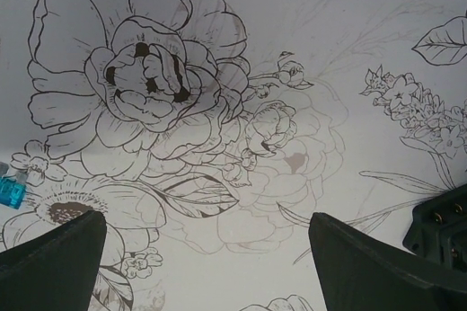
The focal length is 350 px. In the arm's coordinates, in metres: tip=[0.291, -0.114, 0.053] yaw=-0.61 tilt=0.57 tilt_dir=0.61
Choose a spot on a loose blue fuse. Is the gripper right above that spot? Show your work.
Loose blue fuse: at (2, 189)
Spot straight below the gripper: (180, 178)
Offset right in the picture: about -0.090 m
Offset up in the picture: about 0.003 m
Picture right, in the arm's axes = (cos(yaw), sin(yaw)) = (cos(-0.61), sin(-0.61)) = (0.820, -0.573)
Picture up, in the arm's axes = (-sin(yaw), cos(yaw)) = (0.573, 0.820)
Move = offset right * picture right + offset up * picture up = -0.090 * (0.820, -0.573) + 0.003 * (0.573, 0.820) = (-0.072, 0.054) m
Target = tip + move = (0.291, -0.114) + (-0.072, 0.054) = (0.219, -0.060) m
Length of the move = sqrt((-0.072)^2 + 0.054^2) = 0.090 m
Lined up (within 0.02 m)? 0.090 >= 0.02, so no
